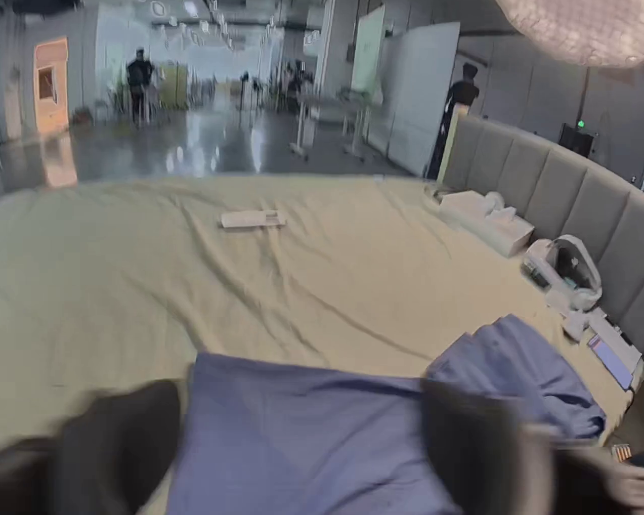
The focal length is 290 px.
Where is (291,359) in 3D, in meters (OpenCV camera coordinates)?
(-0.040, 0.139, 0.375)

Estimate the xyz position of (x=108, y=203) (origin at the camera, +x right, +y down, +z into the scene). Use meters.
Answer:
(-0.627, -0.160, 0.682)

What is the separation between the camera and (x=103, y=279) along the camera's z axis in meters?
0.43

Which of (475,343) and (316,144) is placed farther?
(316,144)

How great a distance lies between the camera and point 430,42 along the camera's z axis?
2458 millimetres

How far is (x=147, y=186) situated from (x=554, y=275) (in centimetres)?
122.7

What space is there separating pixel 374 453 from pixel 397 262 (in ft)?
1.40

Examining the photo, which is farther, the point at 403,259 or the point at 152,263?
the point at 403,259

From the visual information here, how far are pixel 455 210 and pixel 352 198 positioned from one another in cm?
33.9

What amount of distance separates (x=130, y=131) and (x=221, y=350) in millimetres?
5349

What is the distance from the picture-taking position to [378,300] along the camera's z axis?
1.677 feet

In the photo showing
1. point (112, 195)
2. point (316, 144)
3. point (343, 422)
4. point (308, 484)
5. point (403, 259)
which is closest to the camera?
point (308, 484)

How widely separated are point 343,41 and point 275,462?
21.408 feet

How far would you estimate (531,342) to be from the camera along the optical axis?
1.491 ft

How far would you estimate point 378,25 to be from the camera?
121.21 inches

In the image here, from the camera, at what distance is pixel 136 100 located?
4350 millimetres

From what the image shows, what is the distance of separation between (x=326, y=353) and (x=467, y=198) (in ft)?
2.69

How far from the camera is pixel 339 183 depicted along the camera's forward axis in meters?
1.03

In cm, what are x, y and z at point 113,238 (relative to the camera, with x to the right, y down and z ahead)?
(-47.7, -4.4, 54.3)

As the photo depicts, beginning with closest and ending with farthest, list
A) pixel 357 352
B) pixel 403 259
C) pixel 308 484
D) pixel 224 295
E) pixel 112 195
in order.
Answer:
pixel 308 484 → pixel 357 352 → pixel 224 295 → pixel 403 259 → pixel 112 195

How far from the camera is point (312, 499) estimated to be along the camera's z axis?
0.721 ft

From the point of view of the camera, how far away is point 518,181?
33.74 inches
